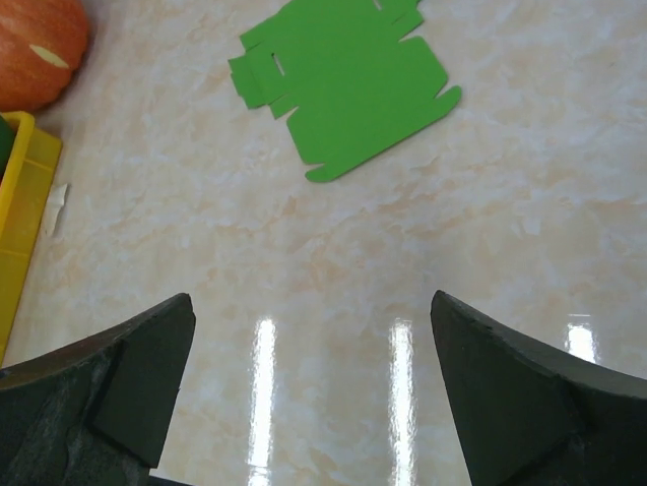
Measure how far the pumpkin at <34, 50> and the tray at <22, 193> are from each other. 188 millimetres or so.
Depth estimate for the tray at <22, 193>, please. 526 millimetres or so.
Can you tell how far the paper box at <343, 84> is from the camera? 413 millimetres or so.
Report the depth value at pixel <367, 421>. Pixel <367, 421> sits about 333 millimetres away.
Estimate the true distance between the paper box at <343, 84> and pixel <453, 431>. The distance is about 338 millimetres.
Work out which of pixel <74, 136> and pixel <375, 32> is closer to the camera. Pixel <375, 32> sits closer.
How far is pixel <74, 136> located from pixel <127, 139>? Close to 111 millimetres.
